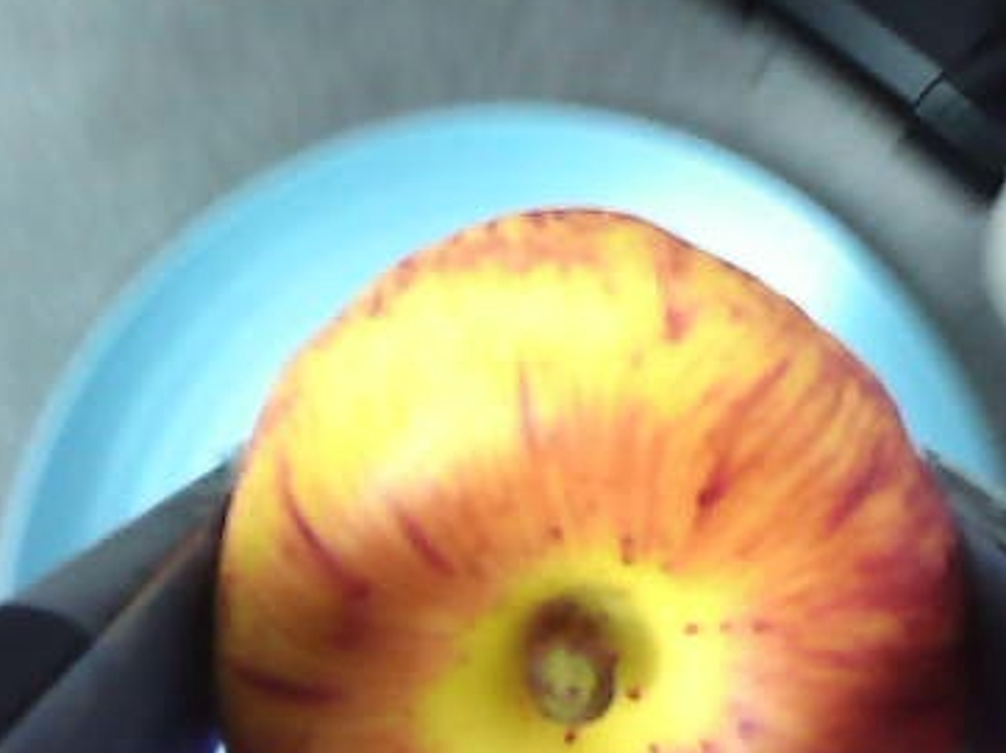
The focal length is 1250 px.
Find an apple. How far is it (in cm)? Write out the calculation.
Location: (584, 534)
Opposite edges: (220, 564), (957, 564)
Span in pixels = 957 - 220 = 737 px
Physical span ≈ 6.3 cm
Distance from the camera = focal length · physical span / span in pixels = 1250 · 6.3 / 737 = 10.7 cm
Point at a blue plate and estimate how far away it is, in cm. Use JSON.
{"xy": [159, 395], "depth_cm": 27.1}
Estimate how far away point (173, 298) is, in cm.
27.0
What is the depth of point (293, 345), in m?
0.278
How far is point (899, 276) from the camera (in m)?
0.273
